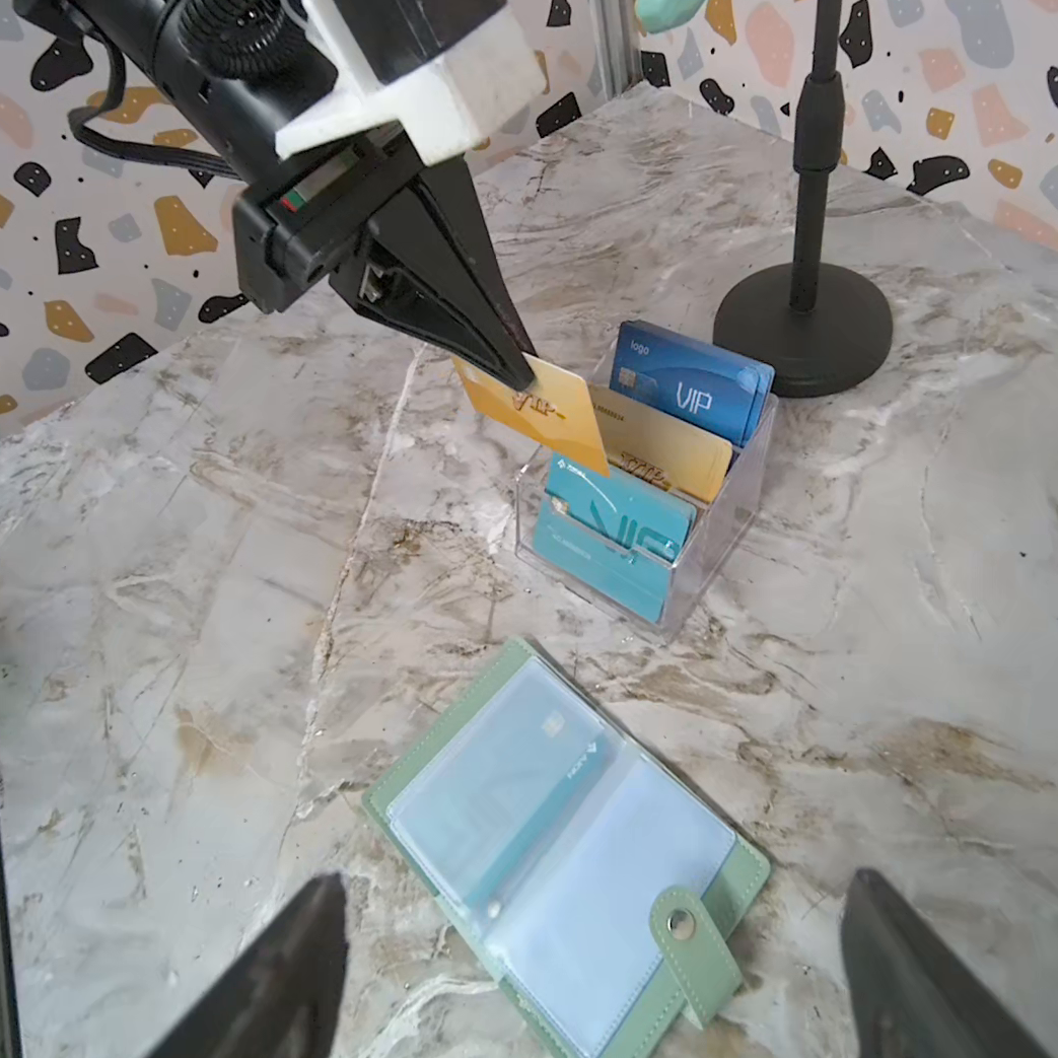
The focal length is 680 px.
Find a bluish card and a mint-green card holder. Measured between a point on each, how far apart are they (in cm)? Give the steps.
Bluish card: at (694, 380), depth: about 35.8 cm
Mint-green card holder: at (478, 874), depth: about 28.9 cm
Offset in the image plane: about 23.2 cm
Depth offset = 35.8 - 28.9 = 6.9 cm
Straight-line distance = sqrt(offset in the image plane^2 + depth offset^2) = sqrt(23.2^2 + 6.9^2) = 24.2 cm
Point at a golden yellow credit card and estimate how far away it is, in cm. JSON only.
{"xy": [659, 447], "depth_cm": 35.2}
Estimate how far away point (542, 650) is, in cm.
35.5
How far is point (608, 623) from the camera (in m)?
0.358
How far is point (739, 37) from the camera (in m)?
0.616
